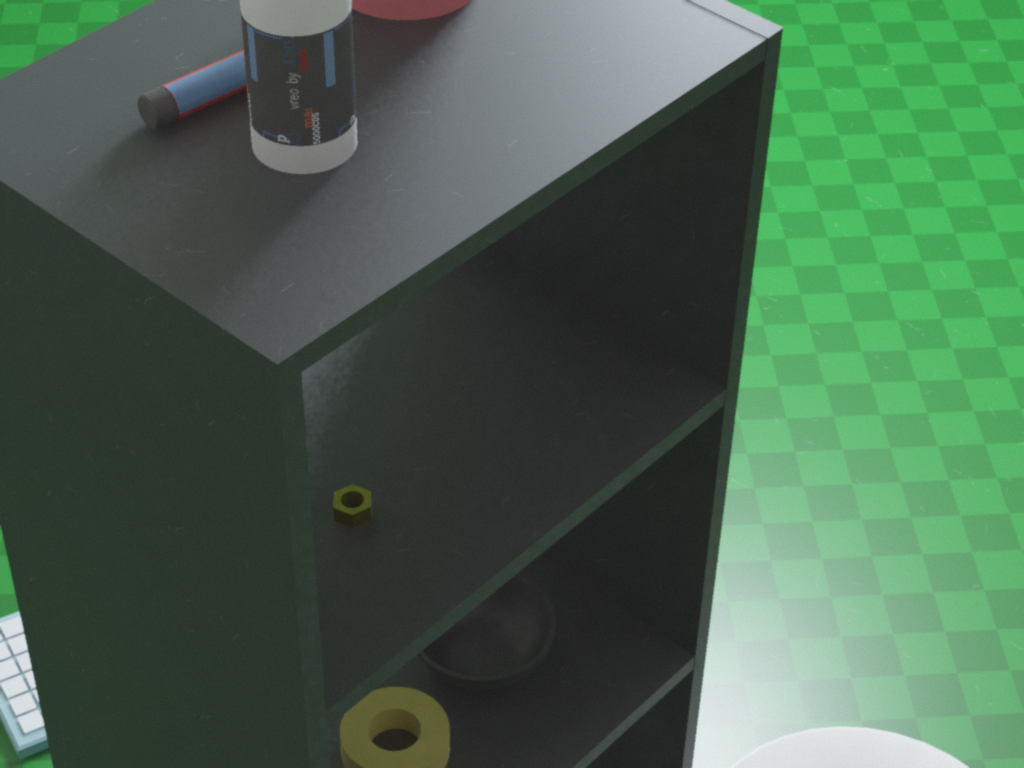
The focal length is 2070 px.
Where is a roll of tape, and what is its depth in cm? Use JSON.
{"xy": [393, 715], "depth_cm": 125.6}
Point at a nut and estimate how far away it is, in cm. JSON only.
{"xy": [352, 498], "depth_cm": 108.2}
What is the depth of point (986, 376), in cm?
187.3
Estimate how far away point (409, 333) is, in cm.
118.6
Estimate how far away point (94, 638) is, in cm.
110.5
